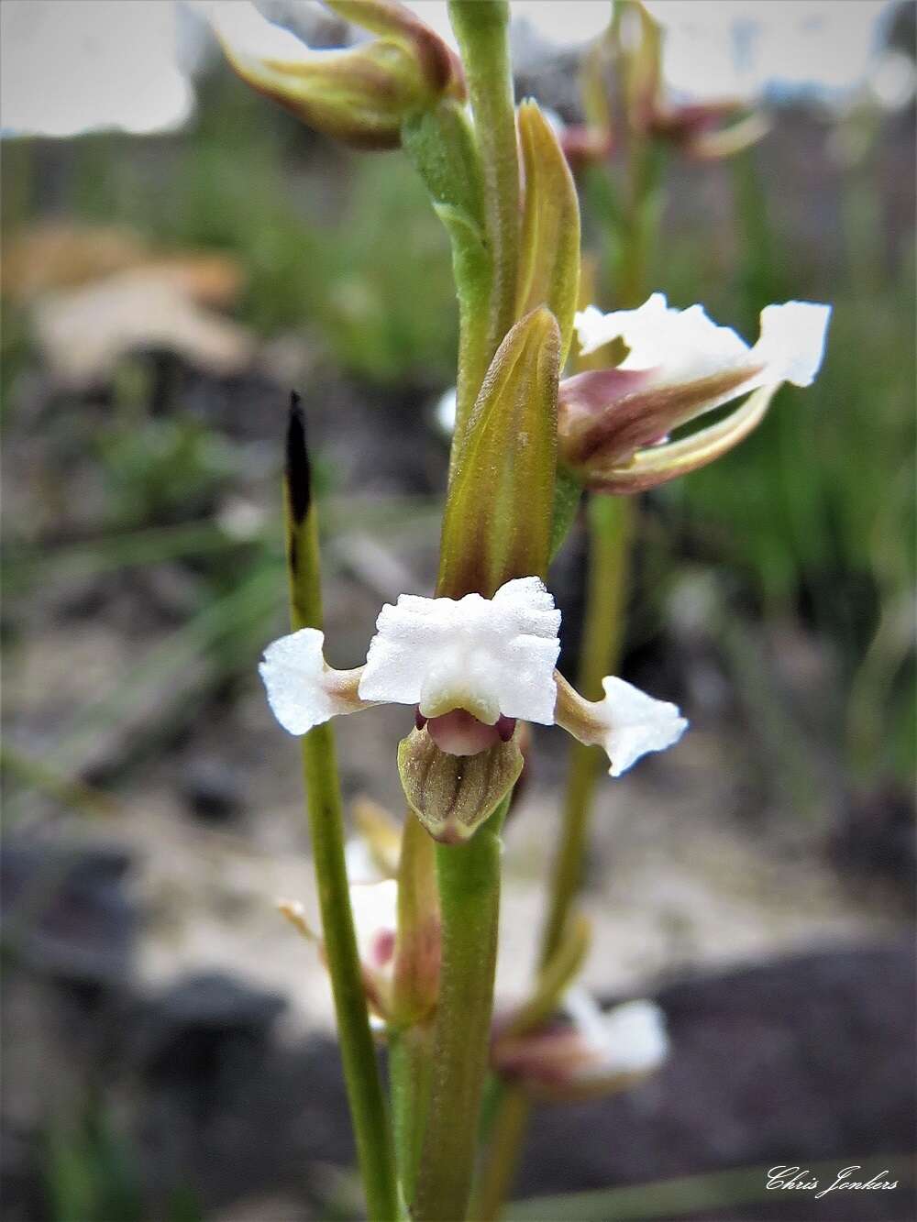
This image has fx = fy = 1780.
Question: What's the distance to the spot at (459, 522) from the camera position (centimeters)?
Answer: Somewhere near 5.8 centimetres.

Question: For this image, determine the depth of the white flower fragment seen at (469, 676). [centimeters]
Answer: Roughly 5.5 centimetres from the viewpoint.

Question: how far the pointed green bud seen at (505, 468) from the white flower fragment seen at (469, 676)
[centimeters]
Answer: Roughly 0.7 centimetres in a straight line.

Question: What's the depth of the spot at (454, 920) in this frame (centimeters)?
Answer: Depth: 6.0 centimetres.

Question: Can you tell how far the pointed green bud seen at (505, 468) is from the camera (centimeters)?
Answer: Around 5.7 centimetres.

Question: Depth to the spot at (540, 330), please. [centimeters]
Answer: Close to 5.7 centimetres.

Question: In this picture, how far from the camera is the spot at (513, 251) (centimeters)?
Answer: Its depth is about 6.1 centimetres.

